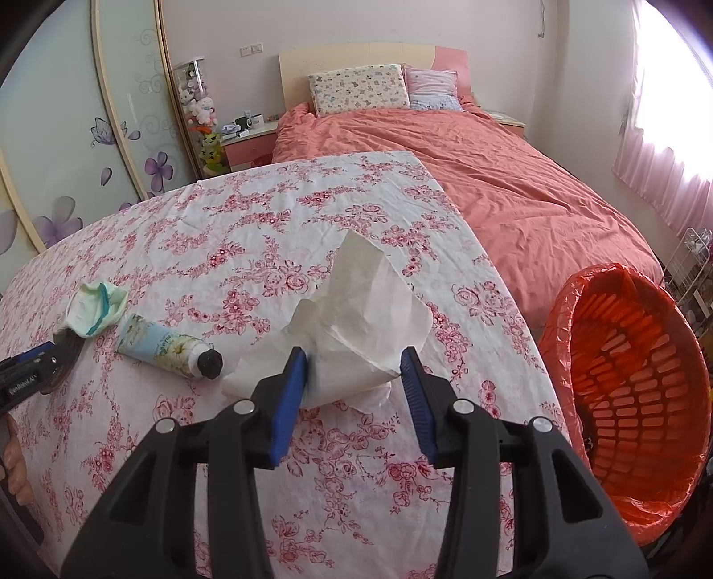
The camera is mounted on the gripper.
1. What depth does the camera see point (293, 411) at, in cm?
Looks like 8.6 cm.
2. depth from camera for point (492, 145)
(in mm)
Point (492, 145) sits about 1144 mm away.
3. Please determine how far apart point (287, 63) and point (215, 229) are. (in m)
My estimate is 1.999 m.
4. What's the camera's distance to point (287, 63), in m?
Roughly 1.426 m.
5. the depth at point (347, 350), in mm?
It's 112 mm away.
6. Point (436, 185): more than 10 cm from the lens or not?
yes
